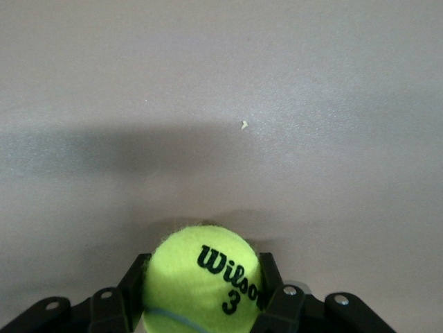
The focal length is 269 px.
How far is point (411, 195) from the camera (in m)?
0.174
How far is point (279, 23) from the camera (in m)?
0.158
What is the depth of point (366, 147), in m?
0.169
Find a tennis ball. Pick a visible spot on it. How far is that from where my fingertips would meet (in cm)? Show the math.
Where the fingertips would meet: at (205, 265), depth: about 16.4 cm
Tennis ball: at (201, 281), depth: about 11.5 cm
Ahead = object depth - fingertip depth = 11.5 - 16.4 = -4.9 cm
Right of the fingertips: about 0.2 cm
Down from the fingertips: about -1.1 cm
Distance = sqrt(ahead^2 + right^2 + down^2) = sqrt((-4.9)^2 + 0.2^2 + (-1.1)^2) = 5.0 cm
